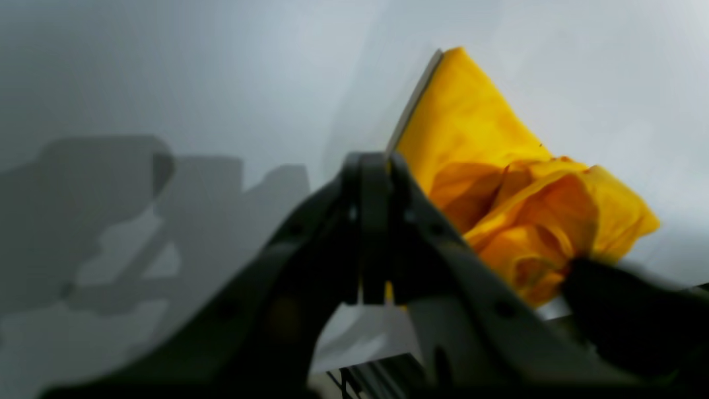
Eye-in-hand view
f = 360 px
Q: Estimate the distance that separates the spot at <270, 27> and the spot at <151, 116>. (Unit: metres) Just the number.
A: 0.078
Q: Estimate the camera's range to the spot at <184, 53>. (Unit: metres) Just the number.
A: 0.183
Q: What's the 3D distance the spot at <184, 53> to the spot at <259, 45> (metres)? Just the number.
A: 0.038
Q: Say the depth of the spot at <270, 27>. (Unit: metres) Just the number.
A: 0.198
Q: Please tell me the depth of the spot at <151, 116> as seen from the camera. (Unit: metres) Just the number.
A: 0.186
